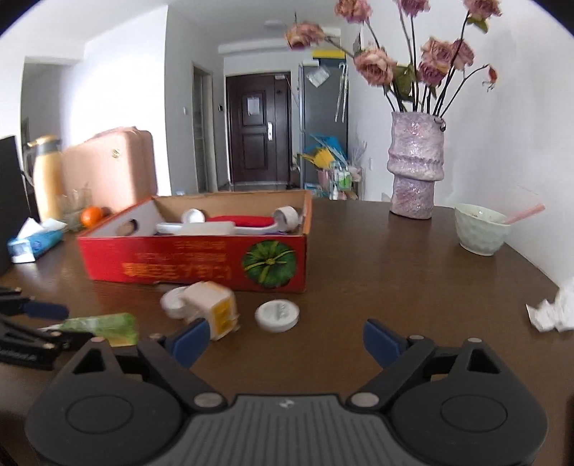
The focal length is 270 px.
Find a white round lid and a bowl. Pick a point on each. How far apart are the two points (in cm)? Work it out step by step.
White round lid: pixel (276, 316), depth ~ 25.1 cm
Bowl: pixel (481, 233), depth ~ 35.5 cm
Difference in the image plane ~ 34.3 cm
Depth difference = 35.5 - 25.1 = 10.4 cm
Total distance = sqrt(difference in the image plane**2 + depth difference**2) = sqrt(34.3**2 + 10.4**2) = 35.8 cm
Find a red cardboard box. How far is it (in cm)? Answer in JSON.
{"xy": [266, 262], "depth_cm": 28.4}
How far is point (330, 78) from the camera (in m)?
2.495
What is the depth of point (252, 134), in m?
4.472
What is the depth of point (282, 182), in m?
4.810
